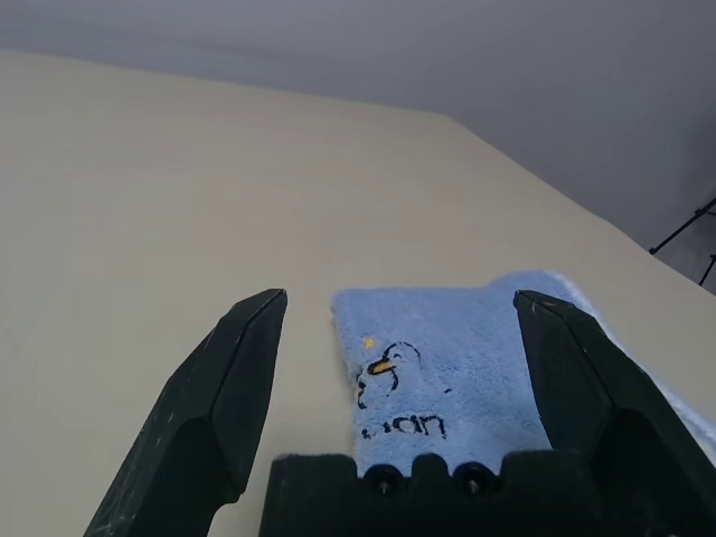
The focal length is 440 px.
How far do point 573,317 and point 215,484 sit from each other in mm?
81

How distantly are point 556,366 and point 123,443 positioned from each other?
15.0 centimetres

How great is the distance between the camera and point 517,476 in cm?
6.3

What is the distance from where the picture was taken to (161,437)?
2.85 inches

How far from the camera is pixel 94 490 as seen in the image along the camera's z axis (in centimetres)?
14.7

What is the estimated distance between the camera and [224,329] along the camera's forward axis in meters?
0.097

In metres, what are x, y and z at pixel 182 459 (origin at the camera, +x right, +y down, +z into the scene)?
(-0.029, 0.032, 0.075)

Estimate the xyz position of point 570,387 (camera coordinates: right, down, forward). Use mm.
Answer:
(44, 24, 91)

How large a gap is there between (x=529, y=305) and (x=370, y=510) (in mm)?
70

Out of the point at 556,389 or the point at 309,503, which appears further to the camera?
the point at 556,389

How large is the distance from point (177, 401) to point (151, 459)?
0.038ft

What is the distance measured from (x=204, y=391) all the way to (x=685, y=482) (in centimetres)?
7.8

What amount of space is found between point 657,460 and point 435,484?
3.8 centimetres

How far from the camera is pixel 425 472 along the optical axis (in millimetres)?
65

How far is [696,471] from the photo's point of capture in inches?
2.57

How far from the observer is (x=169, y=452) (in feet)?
0.233

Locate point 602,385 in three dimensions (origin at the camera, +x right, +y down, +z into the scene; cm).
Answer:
(4.5, 2.1, 8.0)

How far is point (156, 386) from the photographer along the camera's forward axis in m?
0.186

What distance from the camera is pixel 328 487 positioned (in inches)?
2.43

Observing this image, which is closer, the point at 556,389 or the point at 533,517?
the point at 533,517
